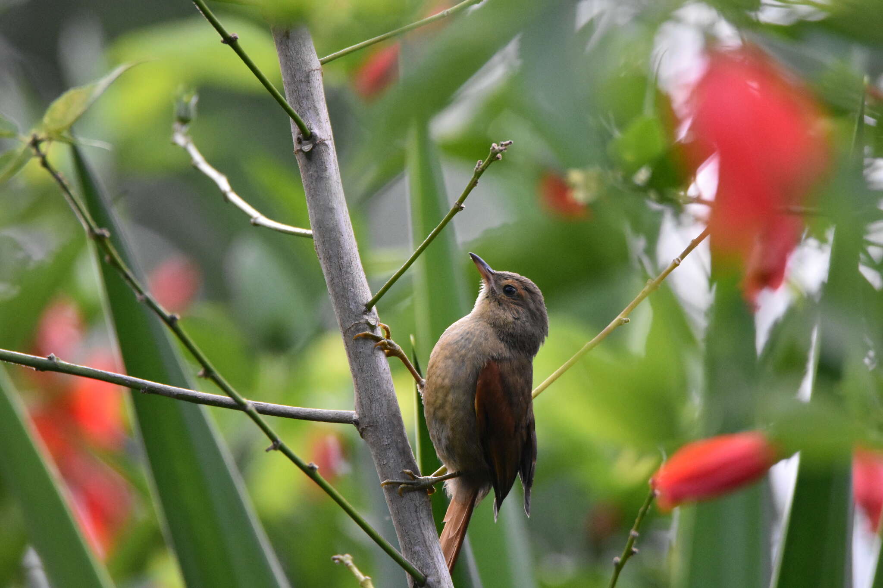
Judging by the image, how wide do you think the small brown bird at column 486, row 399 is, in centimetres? 4.6 cm
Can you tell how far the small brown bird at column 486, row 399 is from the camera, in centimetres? 53.3 cm
